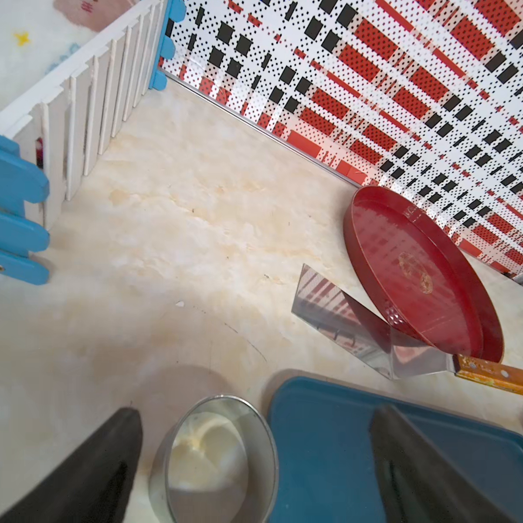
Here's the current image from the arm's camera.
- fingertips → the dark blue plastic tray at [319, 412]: 17.3 cm
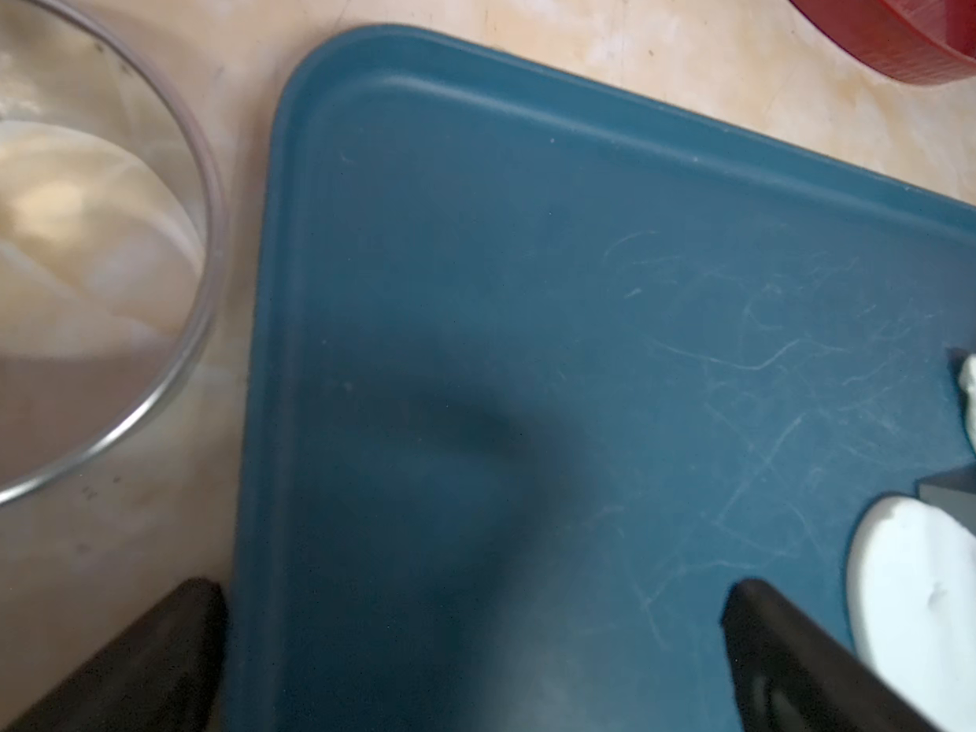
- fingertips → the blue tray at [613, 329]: 7.7 cm
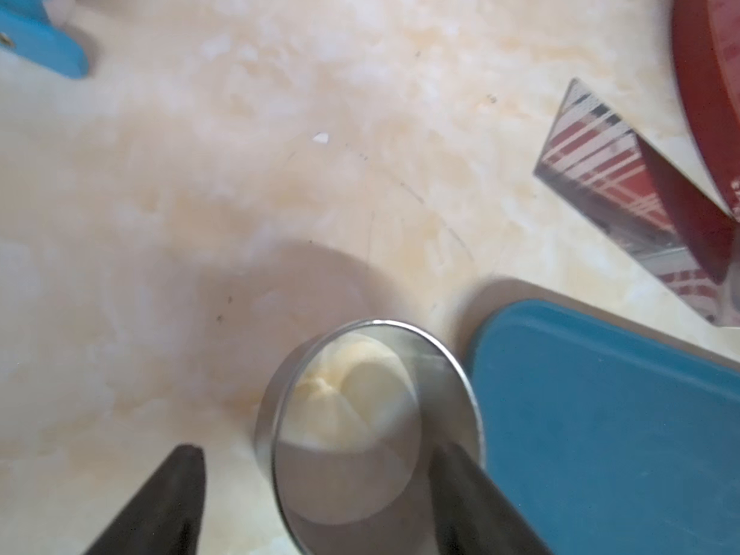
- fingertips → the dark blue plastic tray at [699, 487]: 20.5 cm
